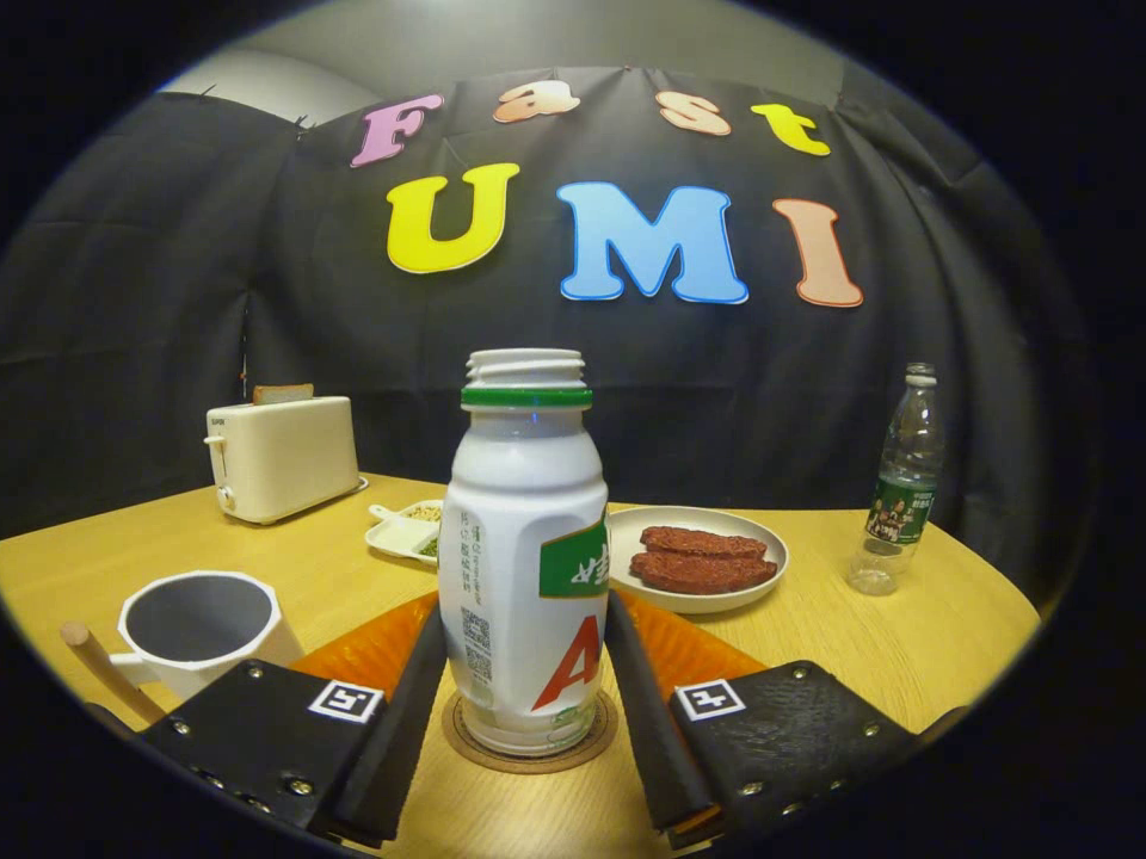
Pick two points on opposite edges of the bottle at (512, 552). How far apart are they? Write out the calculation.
True size ≈ 4.6 cm
Opposite edges: (438, 552), (608, 552)
Size in pixels = 608 - 438 = 170 px
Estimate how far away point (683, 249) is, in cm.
53.7
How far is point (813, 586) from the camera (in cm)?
23.1
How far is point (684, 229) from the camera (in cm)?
52.8
